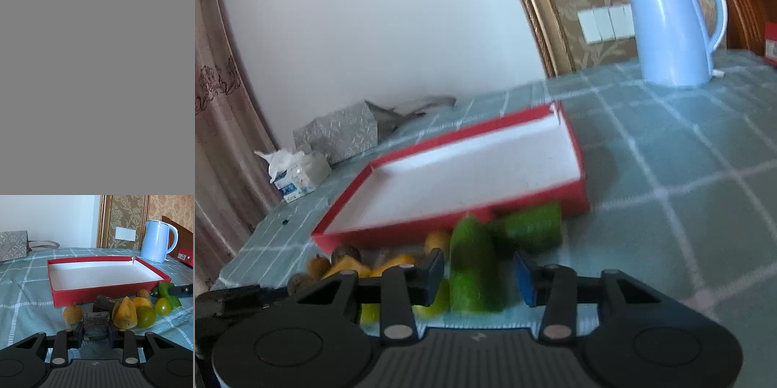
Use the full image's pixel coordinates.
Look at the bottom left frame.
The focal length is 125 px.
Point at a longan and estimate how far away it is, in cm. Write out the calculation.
Position in the image: (72, 314)
Edge pixels: (63, 317), (82, 310)
Size in pixels = √((82 − 63)² + (317 − 310)²) = 20 px
Actual size ≈ 3.1 cm
Depth = focal length × actual size ÷ size in pixels = 125 × 3.1 ÷ 20 = 19.4 cm
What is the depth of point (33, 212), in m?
0.582
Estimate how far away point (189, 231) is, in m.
1.021
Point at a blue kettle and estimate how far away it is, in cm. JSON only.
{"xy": [157, 240], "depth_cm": 56.7}
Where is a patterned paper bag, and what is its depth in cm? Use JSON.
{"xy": [3, 245], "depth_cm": 38.4}
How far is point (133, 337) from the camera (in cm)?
8.7
